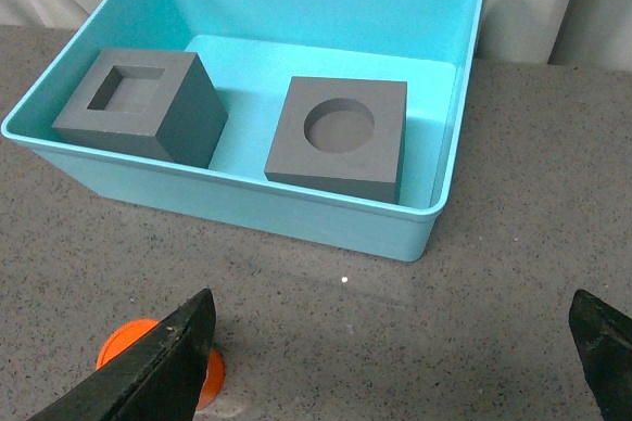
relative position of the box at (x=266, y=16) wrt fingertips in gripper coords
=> Left: 0.094m, then up: 0.014m, then forward: 0.408m
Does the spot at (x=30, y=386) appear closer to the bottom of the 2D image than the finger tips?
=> Yes
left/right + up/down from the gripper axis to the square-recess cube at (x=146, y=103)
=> Left: 0.174m, then down: 0.036m
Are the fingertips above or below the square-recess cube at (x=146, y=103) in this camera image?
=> Below
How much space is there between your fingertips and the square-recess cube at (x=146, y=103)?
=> Roughly 0.323m
